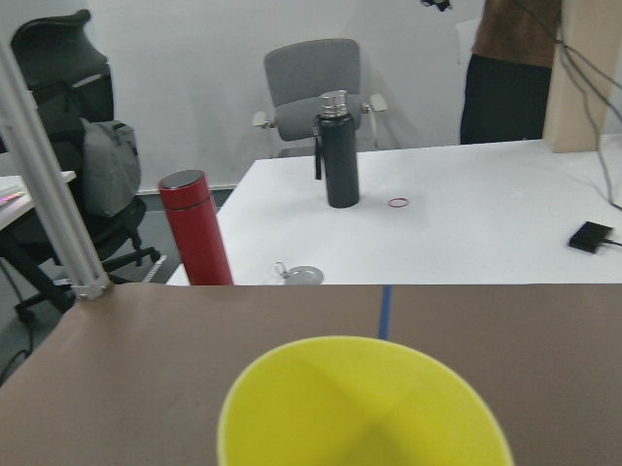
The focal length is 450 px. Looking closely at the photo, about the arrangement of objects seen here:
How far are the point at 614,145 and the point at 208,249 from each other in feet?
3.05

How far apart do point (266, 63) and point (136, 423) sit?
1.89 meters

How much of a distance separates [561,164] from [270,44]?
1.62m

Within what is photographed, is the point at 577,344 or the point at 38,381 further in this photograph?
the point at 38,381

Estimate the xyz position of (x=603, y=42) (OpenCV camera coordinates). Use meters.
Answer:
(0.574, -0.379, 0.880)

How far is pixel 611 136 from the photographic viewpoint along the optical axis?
1.04 meters

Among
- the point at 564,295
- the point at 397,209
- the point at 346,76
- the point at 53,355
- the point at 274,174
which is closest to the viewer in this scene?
the point at 564,295

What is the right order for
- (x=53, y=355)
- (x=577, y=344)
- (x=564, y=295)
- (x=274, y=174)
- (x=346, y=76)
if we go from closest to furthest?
(x=577, y=344)
(x=564, y=295)
(x=53, y=355)
(x=274, y=174)
(x=346, y=76)

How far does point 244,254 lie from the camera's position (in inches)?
32.62

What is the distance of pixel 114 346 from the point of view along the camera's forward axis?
0.51 meters

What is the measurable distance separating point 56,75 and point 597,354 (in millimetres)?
1616

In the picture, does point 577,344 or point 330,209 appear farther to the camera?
point 330,209

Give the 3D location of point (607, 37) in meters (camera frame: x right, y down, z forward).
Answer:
(0.580, -0.386, 0.875)

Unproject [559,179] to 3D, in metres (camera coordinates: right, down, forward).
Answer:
(0.502, -0.113, 0.912)

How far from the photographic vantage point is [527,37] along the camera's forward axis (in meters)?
1.19

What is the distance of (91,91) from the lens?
62.69 inches

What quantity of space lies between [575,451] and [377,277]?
405 millimetres

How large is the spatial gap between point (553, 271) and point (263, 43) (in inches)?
74.42

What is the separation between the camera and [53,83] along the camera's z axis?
4.715ft

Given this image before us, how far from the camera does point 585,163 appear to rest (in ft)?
3.11

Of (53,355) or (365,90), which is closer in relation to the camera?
(53,355)

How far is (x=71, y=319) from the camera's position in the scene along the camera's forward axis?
1.841 feet

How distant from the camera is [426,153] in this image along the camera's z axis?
1104mm
